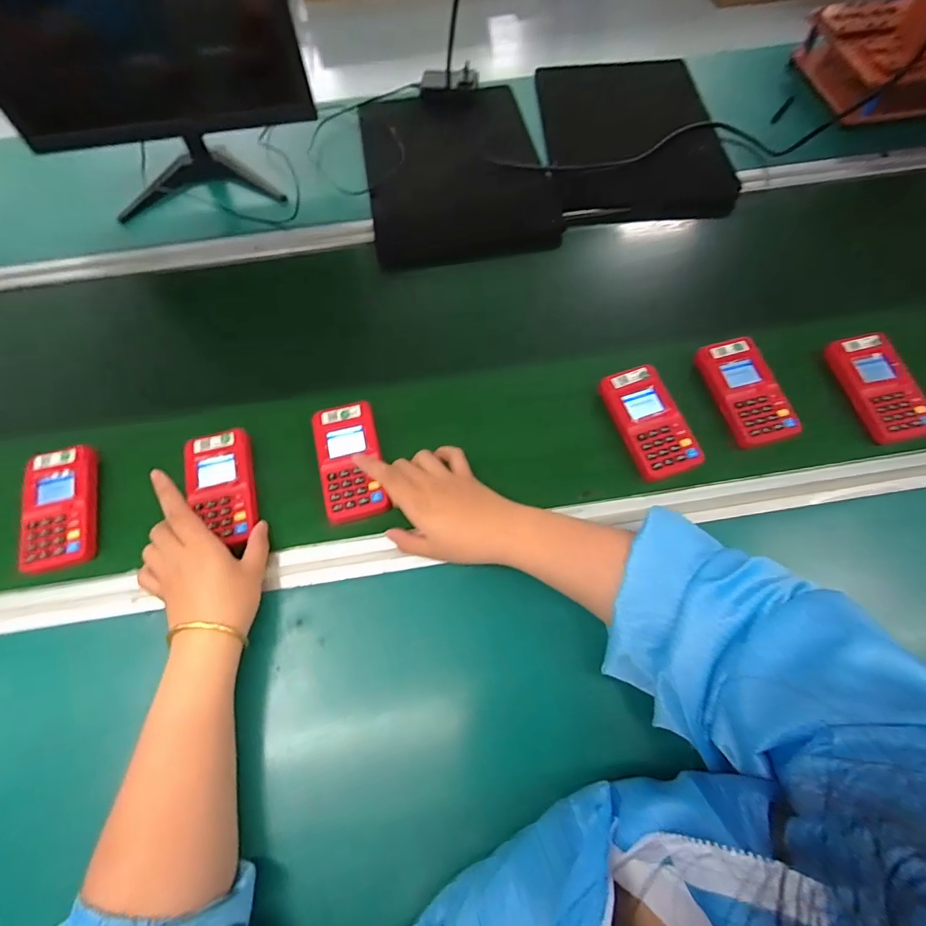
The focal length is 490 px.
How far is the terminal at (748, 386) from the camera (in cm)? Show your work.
Edge pixels: (721, 342), (774, 443)
Physical size ≈ 12.1 cm
Size in pixels = √((774 − 721)² + (443 − 342)²) = 114 px
Distance from the camera = focal length × physical size ÷ size in pixels = 490 × 12.1 ÷ 114 = 52.0 cm
